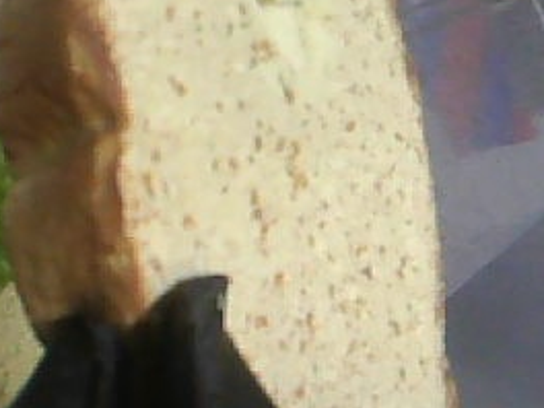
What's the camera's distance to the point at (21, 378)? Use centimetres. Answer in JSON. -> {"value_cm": 28.4}
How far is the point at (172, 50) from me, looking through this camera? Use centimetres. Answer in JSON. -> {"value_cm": 12.3}
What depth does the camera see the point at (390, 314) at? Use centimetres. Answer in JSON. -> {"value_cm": 16.1}
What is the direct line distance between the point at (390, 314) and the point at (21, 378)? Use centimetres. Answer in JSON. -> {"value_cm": 15.6}
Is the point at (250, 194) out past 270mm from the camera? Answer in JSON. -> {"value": false}
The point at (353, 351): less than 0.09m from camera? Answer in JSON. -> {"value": false}
